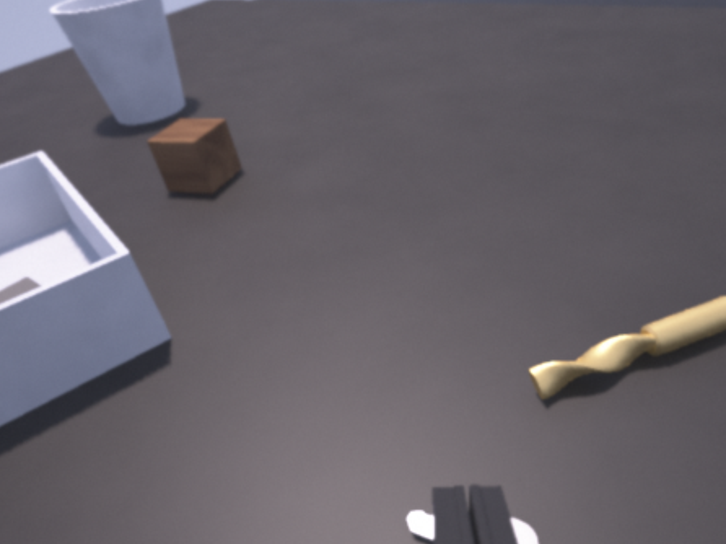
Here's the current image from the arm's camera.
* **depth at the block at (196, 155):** 394 millimetres
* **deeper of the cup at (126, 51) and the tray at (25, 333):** The cup
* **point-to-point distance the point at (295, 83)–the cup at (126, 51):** 135 millimetres
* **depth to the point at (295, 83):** 569 millimetres
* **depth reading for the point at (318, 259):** 321 millimetres
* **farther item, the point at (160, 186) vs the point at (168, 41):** The point at (168, 41)
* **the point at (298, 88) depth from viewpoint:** 556 millimetres
